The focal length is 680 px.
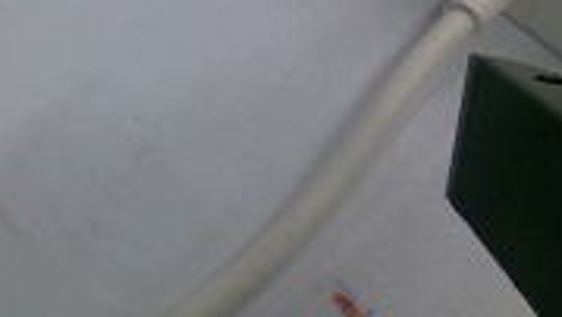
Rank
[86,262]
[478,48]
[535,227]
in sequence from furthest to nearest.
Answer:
[478,48]
[86,262]
[535,227]

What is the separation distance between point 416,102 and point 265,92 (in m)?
0.034

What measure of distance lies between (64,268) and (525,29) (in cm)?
12.5

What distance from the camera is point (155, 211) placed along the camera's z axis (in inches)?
6.05

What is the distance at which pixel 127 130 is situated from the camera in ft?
0.524

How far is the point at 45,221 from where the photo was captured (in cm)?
15.0

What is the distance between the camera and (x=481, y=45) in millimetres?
176

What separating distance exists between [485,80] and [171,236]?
0.076m

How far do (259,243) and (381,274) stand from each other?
0.087 ft

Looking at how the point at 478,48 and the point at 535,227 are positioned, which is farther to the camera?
the point at 478,48

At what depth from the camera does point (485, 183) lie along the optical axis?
0.358 feet

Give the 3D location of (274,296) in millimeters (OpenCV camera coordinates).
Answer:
(-2, 29, 150)

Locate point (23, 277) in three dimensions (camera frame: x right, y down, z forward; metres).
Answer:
(-0.057, 0.027, 0.146)

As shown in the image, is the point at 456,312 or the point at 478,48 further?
the point at 478,48

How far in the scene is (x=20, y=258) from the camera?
14.7 cm

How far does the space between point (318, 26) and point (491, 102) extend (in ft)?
0.250

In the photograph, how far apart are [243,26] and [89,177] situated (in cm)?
5.5

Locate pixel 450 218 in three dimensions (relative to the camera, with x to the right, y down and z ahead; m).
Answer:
(0.036, 0.013, 0.160)

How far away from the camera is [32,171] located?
0.154 meters

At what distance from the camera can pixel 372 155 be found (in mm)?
159

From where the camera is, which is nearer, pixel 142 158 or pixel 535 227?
pixel 535 227

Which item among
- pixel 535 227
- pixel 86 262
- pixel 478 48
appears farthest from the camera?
pixel 478 48

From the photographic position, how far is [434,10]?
179 millimetres
